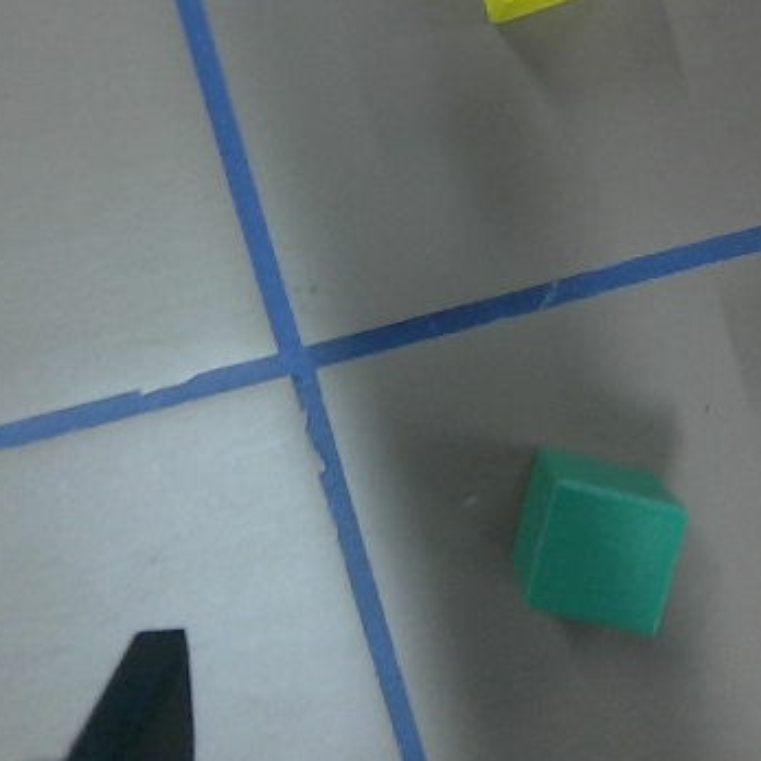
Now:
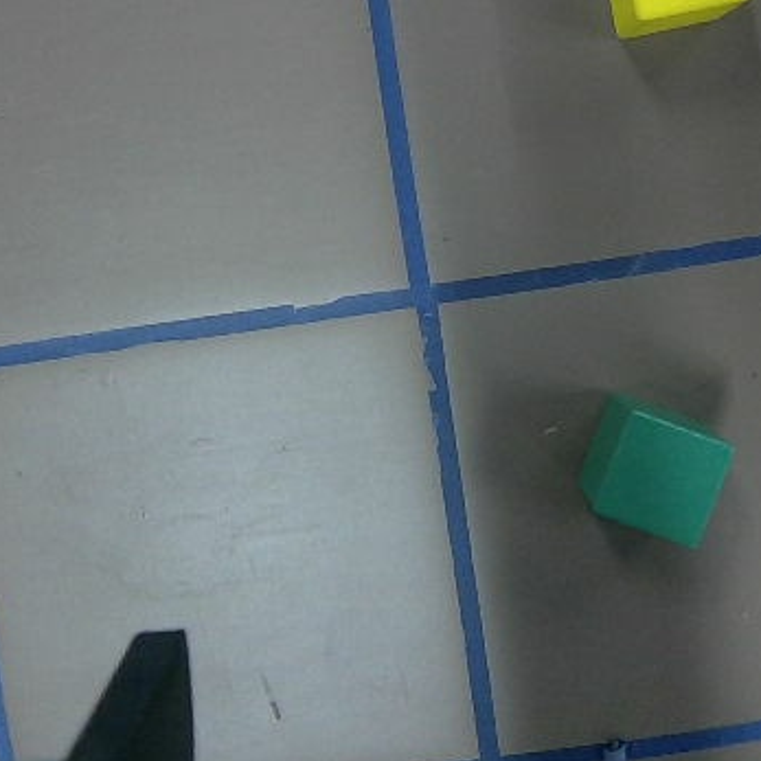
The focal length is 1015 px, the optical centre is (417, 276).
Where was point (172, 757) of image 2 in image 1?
on the gripper
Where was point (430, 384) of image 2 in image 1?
[319, 465]
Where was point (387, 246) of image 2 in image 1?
[244, 307]
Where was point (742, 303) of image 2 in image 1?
[680, 326]
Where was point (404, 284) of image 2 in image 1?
[271, 349]
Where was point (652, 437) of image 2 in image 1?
[581, 514]
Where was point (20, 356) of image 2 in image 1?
out of view
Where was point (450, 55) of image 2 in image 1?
[291, 67]
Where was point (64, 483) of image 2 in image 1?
out of view
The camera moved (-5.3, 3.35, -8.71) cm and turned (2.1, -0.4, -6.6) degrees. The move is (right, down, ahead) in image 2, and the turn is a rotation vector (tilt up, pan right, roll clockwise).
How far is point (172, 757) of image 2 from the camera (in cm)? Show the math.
In image 1: it moves with the camera, so can't triangulate
Depth ≈ 13.5 cm
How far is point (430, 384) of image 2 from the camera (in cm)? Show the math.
In image 1: (319, 465)
Lens distortion: small
With the camera's turn undone = (319, 465) rotated by (-2.1, 0.4, 6.6) degrees = (302, 491)
Parallax in x = 302 − 430 = -128 px
Pixels from centre = 302 − 417 = -115 px
Depth = (focal length × move right − pixels from centre × move ahead) / parallax = (1015 × (-5.3) − (-115) × (-8.71)) / (-128) = (-5379.5 − 1001.65) / (-128) = -6381.15 / (-128) = 49.9 cm
